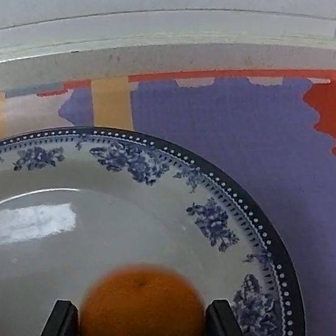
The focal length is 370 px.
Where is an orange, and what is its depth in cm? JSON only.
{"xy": [142, 325], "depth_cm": 9.8}
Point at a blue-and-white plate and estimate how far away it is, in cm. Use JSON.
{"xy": [76, 182], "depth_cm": 19.1}
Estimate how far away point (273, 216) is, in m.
0.180
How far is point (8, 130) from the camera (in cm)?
22.7
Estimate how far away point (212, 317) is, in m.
0.104
